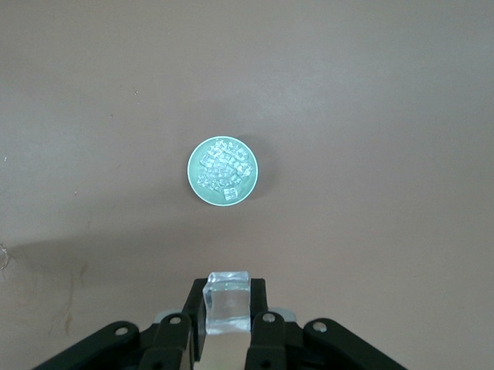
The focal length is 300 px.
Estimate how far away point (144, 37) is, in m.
0.571
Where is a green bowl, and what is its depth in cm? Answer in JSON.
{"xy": [194, 173], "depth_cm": 58.1}
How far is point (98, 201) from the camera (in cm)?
63.1
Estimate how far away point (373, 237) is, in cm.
63.8
